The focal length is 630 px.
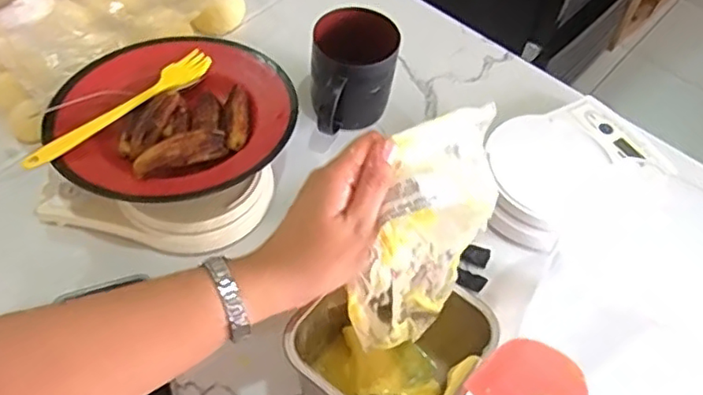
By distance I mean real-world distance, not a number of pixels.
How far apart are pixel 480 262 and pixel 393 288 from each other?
175mm

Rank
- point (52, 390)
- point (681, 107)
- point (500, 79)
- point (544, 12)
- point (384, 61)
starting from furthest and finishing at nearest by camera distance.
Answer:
point (681, 107), point (544, 12), point (500, 79), point (384, 61), point (52, 390)

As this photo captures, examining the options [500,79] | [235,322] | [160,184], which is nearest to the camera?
[235,322]

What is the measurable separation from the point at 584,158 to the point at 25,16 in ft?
1.916

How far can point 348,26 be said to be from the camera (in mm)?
598

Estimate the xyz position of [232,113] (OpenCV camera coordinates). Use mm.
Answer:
(-107, -75, 559)

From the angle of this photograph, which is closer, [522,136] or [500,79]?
[522,136]

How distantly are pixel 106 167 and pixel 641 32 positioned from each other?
1.869 metres

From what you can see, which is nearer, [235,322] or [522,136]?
[235,322]

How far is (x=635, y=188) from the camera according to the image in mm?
604

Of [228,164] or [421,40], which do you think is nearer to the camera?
[228,164]

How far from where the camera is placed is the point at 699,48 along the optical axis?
194.9 cm

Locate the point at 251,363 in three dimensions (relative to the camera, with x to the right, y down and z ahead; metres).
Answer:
(-0.078, 0.130, 0.492)

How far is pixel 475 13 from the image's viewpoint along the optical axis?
153.3 centimetres

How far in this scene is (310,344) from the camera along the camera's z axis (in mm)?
486

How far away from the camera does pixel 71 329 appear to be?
33.5 cm

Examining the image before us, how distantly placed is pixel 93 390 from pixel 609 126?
0.535 metres

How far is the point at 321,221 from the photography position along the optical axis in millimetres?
364

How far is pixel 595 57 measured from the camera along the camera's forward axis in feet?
6.230

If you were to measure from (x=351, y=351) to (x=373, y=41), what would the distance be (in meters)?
0.273

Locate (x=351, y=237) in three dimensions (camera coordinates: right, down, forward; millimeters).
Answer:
(0, 23, 365)

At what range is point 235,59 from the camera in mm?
602

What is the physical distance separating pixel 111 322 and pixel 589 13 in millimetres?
1471
